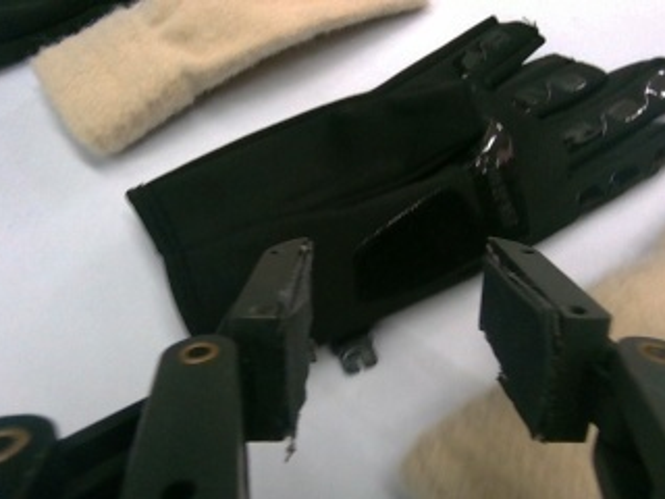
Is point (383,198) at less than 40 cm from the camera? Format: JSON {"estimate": true}
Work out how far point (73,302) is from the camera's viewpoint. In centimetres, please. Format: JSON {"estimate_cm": 16.8}
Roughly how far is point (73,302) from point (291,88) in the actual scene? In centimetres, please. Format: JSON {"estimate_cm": 12.8}
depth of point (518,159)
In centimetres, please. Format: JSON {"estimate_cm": 15.4}
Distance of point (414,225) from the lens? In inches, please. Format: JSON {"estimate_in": 5.6}
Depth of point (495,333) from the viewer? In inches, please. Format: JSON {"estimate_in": 3.6}
